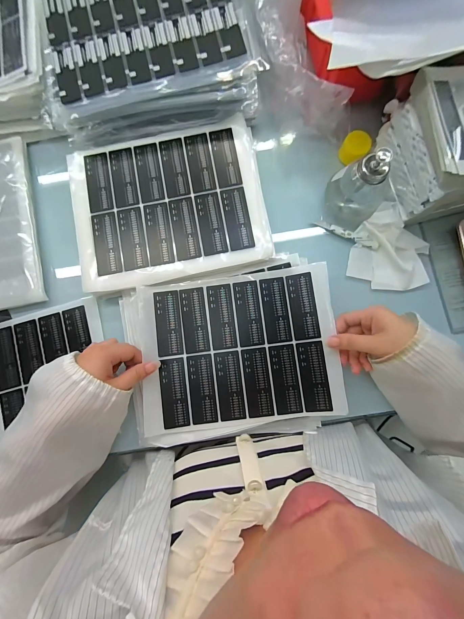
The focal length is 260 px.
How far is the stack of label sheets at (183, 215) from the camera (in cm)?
38.7
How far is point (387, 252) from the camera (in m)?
0.368
